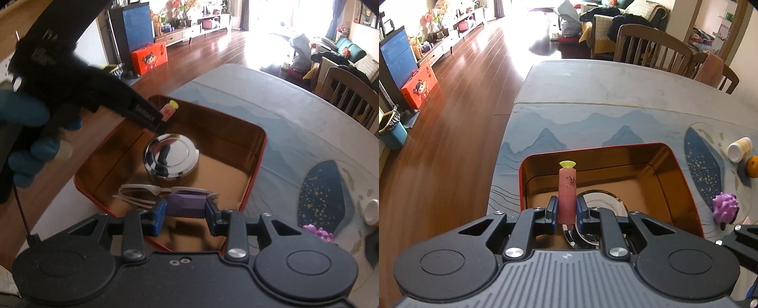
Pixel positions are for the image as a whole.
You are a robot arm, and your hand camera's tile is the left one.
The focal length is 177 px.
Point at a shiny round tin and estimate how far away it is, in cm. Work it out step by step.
Position in the image: (171, 158)
Endpoints: (143, 152), (198, 161)
Size in the image = sqrt((198 - 143)**2 + (161 - 152)**2) = 56 px
Physical size ~ 7.5 cm
Depth = focal length * physical size / size in the image = 177 * 7.5 / 56 = 23.7 cm
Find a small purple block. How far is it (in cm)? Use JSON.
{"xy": [186, 205], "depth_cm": 14.4}
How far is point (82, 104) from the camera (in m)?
0.10
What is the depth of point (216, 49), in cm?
241.2
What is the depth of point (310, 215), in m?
0.20
